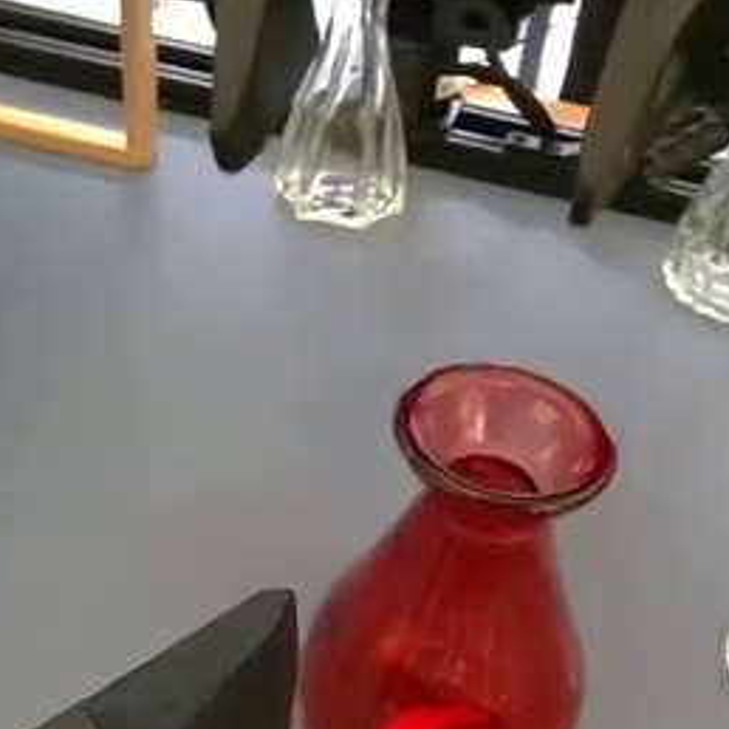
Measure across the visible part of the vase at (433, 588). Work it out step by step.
Actual span ≈ 4.6 cm
Edges: (347, 576), (568, 608)
Span in the image = sqrt((568 - 347)^2 + (608 - 576)^2) = 223 px
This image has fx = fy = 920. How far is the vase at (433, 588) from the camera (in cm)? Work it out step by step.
Distance = focal length * actual span / span in the image = 920 * 4.6 / 223 = 19.0 cm
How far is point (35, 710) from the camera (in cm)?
22.5
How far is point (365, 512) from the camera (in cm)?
29.8
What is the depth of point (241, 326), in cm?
36.8
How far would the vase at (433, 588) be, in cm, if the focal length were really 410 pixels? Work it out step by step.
Distance = focal length * actual span / span in the image = 410 * 4.6 / 223 = 8.5 cm
